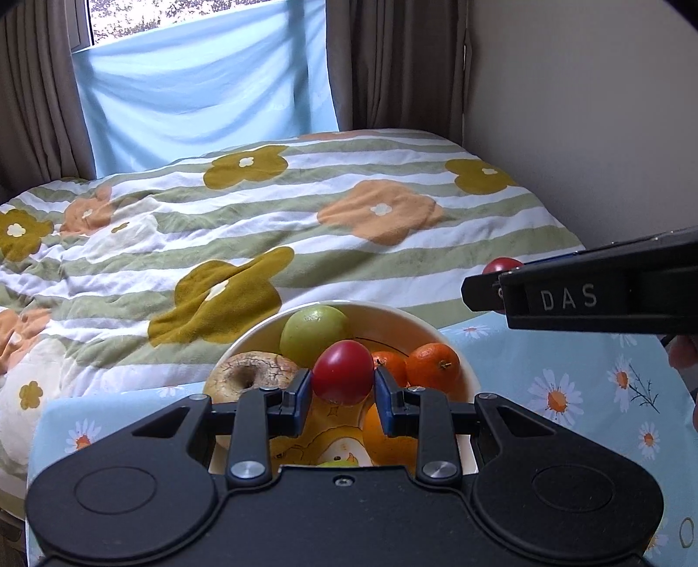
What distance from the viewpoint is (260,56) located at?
1.033 metres

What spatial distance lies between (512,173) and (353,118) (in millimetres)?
700

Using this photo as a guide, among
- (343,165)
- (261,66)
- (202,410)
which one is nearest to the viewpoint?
(202,410)

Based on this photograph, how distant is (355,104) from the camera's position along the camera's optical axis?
1.192 m

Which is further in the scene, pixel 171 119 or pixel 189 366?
pixel 171 119

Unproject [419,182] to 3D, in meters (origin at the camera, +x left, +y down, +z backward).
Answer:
(-0.208, -0.335, -0.843)

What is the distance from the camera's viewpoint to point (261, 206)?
0.772 meters

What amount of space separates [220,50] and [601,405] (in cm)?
154.5

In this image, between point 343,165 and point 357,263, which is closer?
point 357,263

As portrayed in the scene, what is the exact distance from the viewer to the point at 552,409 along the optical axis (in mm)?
230

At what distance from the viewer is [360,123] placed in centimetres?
126.1

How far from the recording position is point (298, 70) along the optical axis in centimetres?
112.4

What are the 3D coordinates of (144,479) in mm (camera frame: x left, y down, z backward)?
(42, 37, -51)

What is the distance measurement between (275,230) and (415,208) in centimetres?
33.0

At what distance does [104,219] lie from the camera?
31.28 inches

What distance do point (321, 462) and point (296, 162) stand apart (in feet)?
2.899

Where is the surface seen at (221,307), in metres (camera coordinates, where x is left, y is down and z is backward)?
(0.211, 0.008, -0.535)

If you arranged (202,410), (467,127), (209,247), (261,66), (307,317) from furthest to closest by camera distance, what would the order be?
(467,127) > (261,66) > (209,247) > (307,317) > (202,410)

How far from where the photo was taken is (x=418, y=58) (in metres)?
1.025

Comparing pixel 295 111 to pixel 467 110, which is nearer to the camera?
pixel 467 110

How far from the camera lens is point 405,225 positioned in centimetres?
69.1

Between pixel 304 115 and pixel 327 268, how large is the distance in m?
1.050

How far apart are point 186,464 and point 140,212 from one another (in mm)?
963
